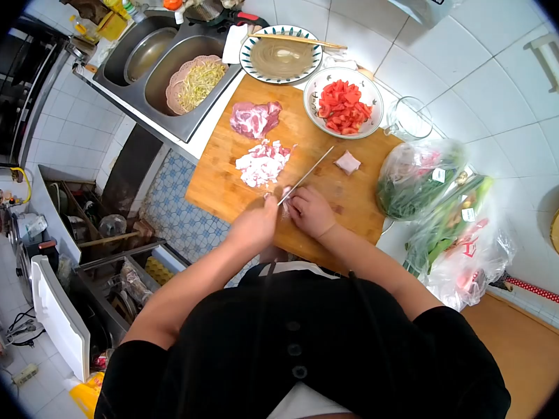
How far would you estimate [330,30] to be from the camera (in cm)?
38.5

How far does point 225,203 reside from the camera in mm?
492

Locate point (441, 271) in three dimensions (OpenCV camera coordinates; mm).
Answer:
(392, 152, 400)

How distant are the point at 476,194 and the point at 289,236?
52.3cm

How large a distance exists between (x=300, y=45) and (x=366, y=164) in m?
0.354

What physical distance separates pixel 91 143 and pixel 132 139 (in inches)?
14.43

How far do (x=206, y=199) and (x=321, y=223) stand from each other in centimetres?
27.3

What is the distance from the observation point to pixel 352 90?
1.405 ft

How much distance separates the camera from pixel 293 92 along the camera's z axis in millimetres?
476

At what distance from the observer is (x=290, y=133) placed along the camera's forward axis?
0.476m

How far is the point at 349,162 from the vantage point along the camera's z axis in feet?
1.490

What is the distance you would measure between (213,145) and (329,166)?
0.918 feet

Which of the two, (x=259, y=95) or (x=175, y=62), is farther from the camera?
(x=175, y=62)

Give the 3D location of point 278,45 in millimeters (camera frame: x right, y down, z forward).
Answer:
(-5, -426, 444)

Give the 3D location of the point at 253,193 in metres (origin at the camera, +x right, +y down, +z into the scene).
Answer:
(-0.058, -0.036, 0.489)

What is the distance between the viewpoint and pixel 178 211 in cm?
133.3

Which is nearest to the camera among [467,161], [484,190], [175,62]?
[484,190]

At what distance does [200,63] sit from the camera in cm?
60.4

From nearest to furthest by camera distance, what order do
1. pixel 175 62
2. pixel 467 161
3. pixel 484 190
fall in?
pixel 484 190 → pixel 467 161 → pixel 175 62

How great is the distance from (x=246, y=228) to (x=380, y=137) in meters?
0.372

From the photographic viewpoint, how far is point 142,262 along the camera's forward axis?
1345 mm

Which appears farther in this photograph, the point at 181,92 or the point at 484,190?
the point at 181,92
